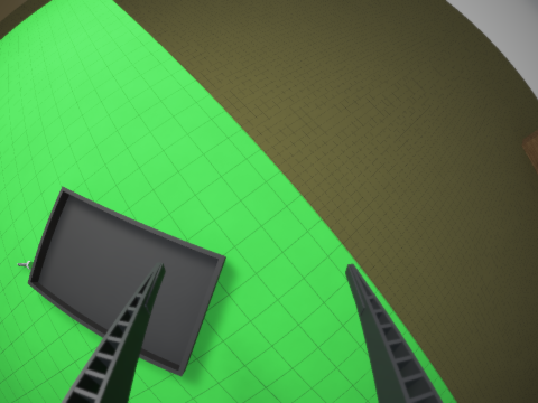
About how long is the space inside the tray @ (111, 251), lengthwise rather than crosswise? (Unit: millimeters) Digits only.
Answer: 174
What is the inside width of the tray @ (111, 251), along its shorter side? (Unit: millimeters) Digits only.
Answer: 102
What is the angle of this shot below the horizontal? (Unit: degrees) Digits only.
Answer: 72
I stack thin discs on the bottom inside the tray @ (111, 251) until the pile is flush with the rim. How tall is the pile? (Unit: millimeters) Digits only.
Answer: 12
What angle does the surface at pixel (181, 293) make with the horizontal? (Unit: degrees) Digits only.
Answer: 0
